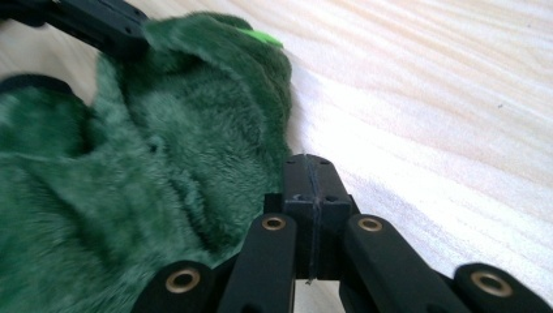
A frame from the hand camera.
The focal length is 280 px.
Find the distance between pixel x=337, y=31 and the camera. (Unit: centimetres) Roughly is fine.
It's roughly 17 centimetres from the lens.
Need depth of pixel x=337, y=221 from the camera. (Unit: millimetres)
I'd estimate 73 millimetres.
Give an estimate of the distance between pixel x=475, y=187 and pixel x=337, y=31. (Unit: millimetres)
Somewhere around 113 millimetres.
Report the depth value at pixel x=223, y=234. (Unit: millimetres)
110 millimetres, roughly.
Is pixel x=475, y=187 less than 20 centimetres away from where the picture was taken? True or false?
true
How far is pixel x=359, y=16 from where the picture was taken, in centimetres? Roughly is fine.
I'd say 17 centimetres.
